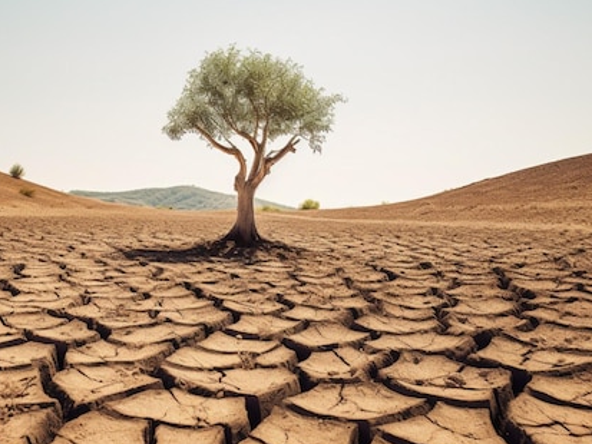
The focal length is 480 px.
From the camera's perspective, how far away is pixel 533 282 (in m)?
4.12

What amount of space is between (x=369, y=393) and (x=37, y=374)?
1.36m

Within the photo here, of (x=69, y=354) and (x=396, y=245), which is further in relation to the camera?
(x=396, y=245)

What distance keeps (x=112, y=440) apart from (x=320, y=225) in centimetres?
1173

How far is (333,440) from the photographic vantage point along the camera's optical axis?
156cm

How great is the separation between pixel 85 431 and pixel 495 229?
10.1m

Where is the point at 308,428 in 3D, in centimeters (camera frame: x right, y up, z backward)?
(4, -70, -163)

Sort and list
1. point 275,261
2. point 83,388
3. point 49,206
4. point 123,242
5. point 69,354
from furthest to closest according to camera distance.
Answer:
point 49,206
point 123,242
point 275,261
point 69,354
point 83,388

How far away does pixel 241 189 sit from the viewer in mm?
6605

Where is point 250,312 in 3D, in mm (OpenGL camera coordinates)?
(-292, -569, -2994)

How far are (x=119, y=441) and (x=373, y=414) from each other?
86 centimetres

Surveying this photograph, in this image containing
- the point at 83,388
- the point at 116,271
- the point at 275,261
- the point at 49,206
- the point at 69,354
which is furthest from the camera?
the point at 49,206

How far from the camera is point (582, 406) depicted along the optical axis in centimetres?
187

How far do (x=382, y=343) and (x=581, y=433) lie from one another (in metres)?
0.98

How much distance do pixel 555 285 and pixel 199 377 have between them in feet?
10.4

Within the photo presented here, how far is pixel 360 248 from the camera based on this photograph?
6.77 meters

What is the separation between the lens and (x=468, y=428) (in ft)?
5.50

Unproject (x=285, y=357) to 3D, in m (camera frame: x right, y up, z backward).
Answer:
(-0.05, -0.64, -2.27)

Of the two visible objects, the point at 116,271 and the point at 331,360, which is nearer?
the point at 331,360

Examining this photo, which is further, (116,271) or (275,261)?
(275,261)

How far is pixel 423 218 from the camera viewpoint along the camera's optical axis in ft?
53.0

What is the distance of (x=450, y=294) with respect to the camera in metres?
3.67

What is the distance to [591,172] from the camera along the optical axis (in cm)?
1968
